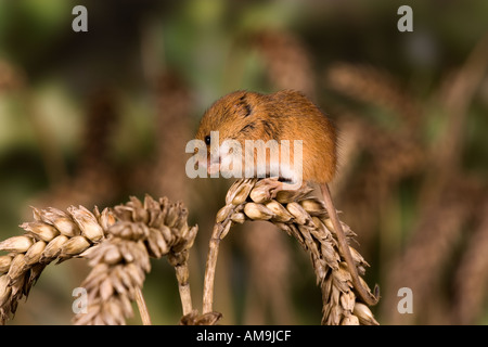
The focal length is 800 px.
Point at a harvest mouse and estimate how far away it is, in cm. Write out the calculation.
Location: (279, 127)
Edges: (229, 94), (376, 300)
Span in pixels = sqrt((376 - 229)^2 + (300 - 94)^2) = 253 px
Real span ≈ 8.7 cm
Distance from the camera = focal length * real span / span in pixels = 800 * 8.7 / 253 = 27.5 cm
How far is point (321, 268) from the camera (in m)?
0.203
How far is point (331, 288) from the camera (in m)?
0.200
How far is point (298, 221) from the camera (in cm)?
20.2
